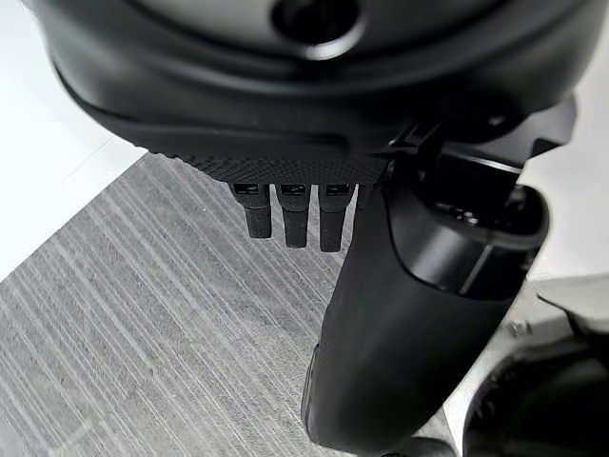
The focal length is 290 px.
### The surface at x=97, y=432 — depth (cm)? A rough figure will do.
60 centimetres

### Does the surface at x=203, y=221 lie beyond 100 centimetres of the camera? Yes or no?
no

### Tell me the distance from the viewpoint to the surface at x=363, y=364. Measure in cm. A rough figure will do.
6 centimetres

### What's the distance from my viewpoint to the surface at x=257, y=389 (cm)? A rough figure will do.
59 centimetres

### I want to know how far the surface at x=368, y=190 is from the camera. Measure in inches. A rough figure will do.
3 inches

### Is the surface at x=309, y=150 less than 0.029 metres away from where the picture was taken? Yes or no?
no

